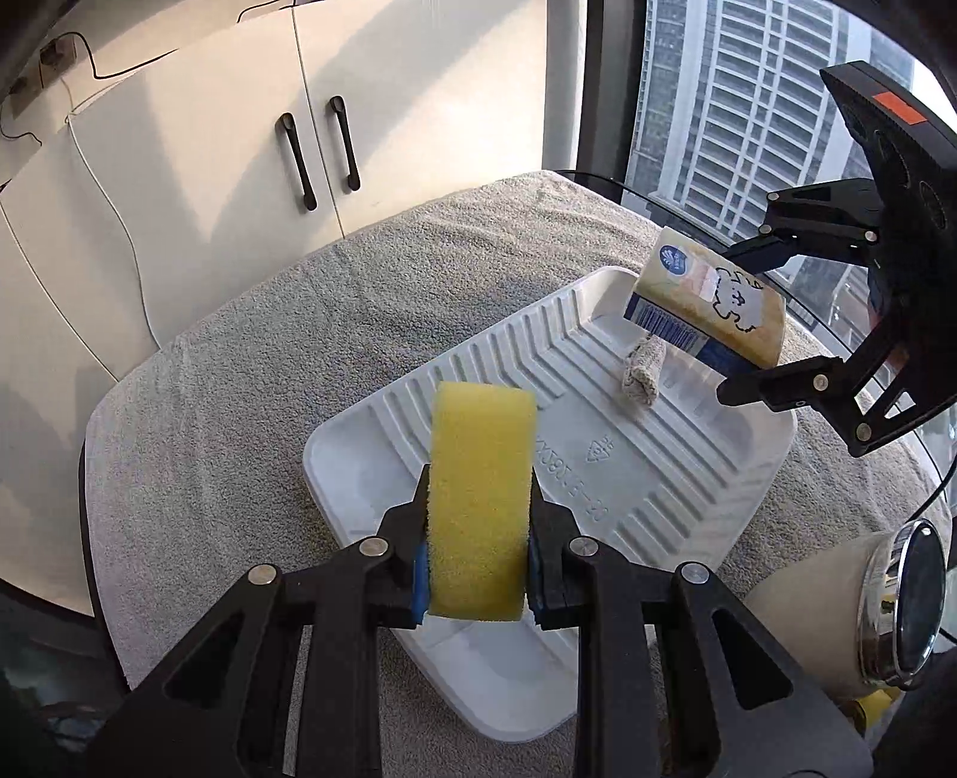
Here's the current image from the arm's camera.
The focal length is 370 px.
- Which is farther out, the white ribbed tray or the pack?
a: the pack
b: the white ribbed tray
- b
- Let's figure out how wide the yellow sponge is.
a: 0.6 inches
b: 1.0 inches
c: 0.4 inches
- b
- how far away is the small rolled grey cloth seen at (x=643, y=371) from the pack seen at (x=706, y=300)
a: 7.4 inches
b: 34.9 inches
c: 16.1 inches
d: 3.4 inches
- d
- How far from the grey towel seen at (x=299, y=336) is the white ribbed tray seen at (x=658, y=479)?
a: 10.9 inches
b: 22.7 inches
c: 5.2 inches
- a
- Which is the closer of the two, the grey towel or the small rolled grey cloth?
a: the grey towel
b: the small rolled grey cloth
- b
